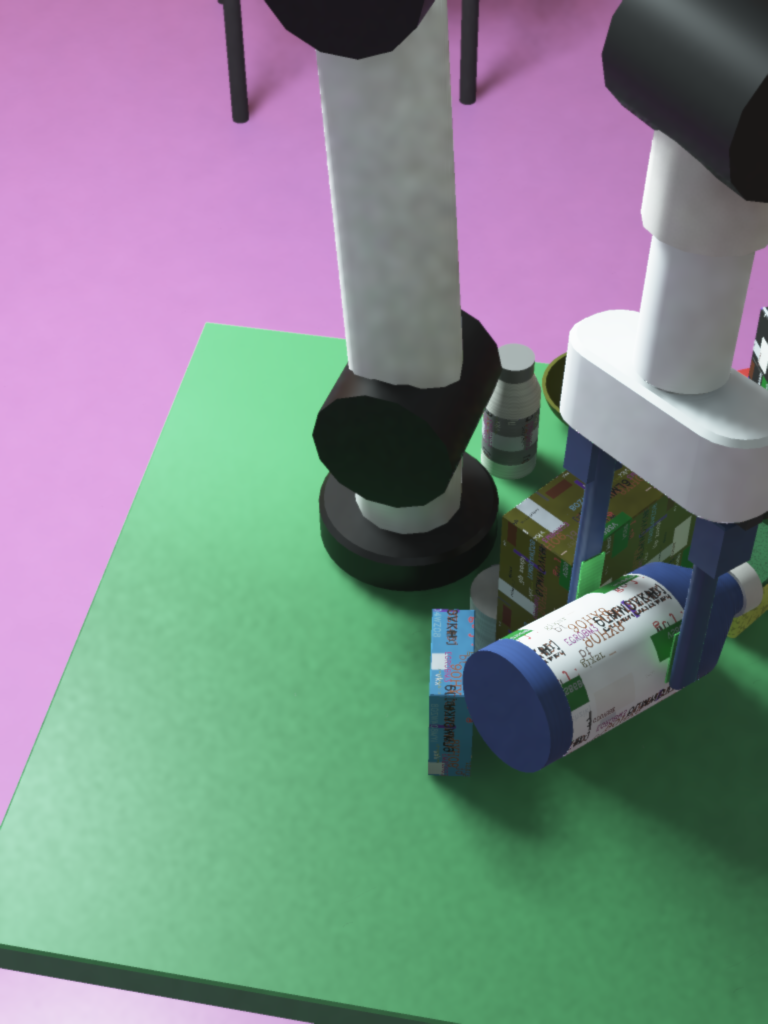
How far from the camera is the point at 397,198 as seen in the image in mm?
1060

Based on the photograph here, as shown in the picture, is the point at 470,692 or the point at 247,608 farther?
the point at 247,608

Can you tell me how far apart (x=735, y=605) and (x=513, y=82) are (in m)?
2.19

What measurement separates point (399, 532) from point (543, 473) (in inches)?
5.91

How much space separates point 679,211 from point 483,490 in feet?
1.85

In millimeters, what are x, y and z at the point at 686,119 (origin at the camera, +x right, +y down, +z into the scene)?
(121, -157, 705)

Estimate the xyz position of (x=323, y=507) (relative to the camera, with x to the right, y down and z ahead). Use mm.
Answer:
(-44, -3, 1285)

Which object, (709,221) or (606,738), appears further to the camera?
(606,738)

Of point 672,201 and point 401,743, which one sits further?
point 401,743

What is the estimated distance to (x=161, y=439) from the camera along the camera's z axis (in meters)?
1.39

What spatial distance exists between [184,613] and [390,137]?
39.9 centimetres

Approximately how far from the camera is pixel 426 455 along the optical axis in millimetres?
1175

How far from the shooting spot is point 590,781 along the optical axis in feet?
3.80

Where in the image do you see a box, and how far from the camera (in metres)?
(449, 693), 1.100 metres

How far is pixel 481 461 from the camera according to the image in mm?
1363

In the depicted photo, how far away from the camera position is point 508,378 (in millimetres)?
1286

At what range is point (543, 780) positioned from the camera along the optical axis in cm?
115.8

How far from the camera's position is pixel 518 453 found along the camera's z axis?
1.33 m
